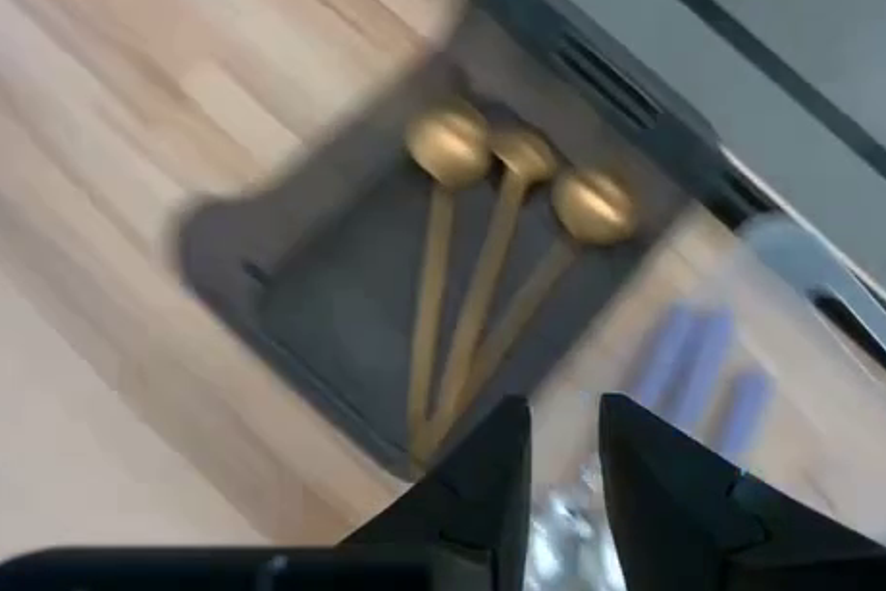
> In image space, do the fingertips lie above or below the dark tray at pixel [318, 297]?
below
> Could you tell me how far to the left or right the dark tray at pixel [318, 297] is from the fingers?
10.4 centimeters to the left
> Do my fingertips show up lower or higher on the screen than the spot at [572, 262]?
lower
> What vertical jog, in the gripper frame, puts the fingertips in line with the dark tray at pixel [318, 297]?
4.4 centimeters down
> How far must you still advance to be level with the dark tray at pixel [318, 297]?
18.4 centimeters
